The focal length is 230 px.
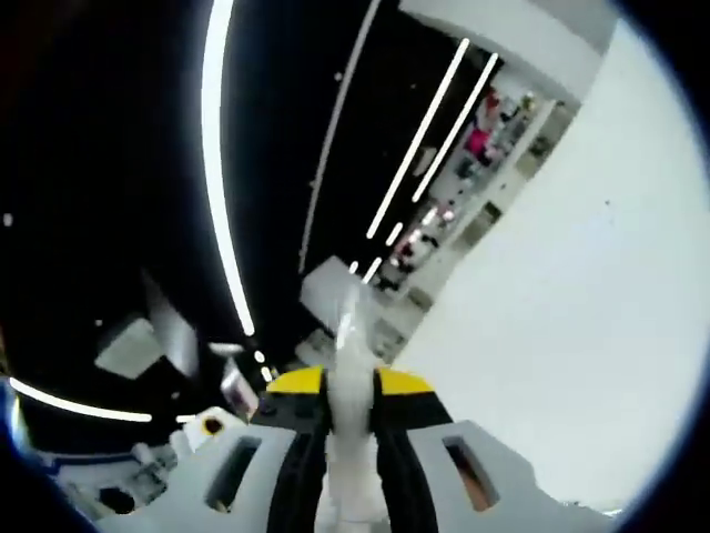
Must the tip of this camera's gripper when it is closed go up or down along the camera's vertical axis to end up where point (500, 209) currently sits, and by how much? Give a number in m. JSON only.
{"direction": "up", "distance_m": 0.601}

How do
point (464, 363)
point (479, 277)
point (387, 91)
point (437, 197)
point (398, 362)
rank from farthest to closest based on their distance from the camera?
point (437, 197) → point (387, 91) → point (398, 362) → point (479, 277) → point (464, 363)

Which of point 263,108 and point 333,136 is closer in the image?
point 263,108

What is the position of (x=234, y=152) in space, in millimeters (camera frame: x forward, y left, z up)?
(2050, 1238, 1198)

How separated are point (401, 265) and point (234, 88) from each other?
4.622 meters

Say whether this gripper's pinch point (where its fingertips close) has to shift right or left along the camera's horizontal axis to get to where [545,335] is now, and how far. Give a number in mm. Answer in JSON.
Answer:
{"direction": "right", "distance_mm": 182}

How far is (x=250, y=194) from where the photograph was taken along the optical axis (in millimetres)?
2664

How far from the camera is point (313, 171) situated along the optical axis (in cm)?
316.0

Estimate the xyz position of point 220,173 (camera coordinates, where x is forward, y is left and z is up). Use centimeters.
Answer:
(166.7, 112.3, 78.9)

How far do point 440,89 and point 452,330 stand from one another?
182.51 inches

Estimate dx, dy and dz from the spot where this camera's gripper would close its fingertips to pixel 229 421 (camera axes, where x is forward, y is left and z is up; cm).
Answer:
(6.2, 14.5, -11.3)

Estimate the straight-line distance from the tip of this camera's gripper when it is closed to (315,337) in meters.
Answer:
5.451

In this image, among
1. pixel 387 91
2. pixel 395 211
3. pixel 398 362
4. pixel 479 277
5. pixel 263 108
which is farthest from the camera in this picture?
pixel 395 211

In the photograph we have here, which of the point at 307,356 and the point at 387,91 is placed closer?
the point at 387,91

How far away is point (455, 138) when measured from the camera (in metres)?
3.840

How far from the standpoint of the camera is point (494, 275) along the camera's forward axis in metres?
0.449

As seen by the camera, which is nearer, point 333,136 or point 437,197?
point 333,136

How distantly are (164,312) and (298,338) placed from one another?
191.97 inches

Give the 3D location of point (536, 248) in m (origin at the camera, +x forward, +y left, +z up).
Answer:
(0.316, -0.319, 0.032)

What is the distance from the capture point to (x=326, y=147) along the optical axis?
2.729 metres

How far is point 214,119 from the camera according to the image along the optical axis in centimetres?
125.2

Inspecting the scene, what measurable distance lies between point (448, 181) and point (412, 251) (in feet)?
5.680

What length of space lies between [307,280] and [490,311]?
4.994 metres

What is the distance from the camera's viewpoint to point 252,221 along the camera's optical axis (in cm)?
303.3

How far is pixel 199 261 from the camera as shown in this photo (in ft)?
8.405

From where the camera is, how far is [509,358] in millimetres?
204

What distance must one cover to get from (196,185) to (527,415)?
261.7 cm
